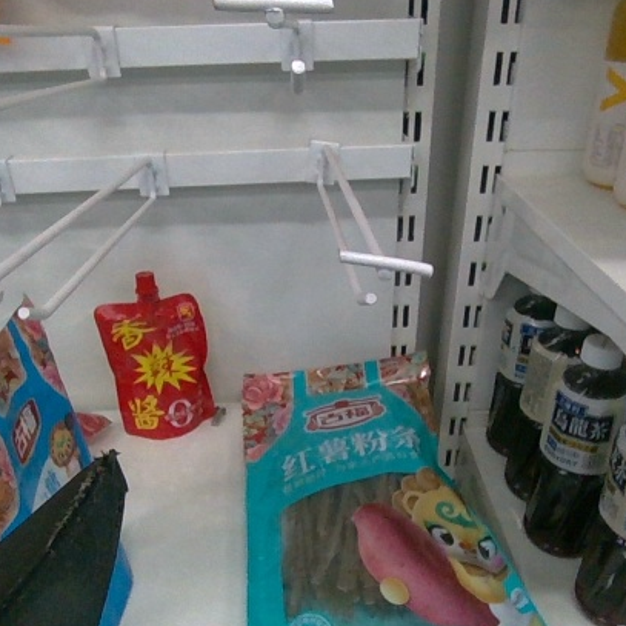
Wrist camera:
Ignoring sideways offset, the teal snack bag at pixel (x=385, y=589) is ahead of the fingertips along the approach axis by 20 cm.
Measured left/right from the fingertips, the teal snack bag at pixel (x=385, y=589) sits 4 cm to the right.
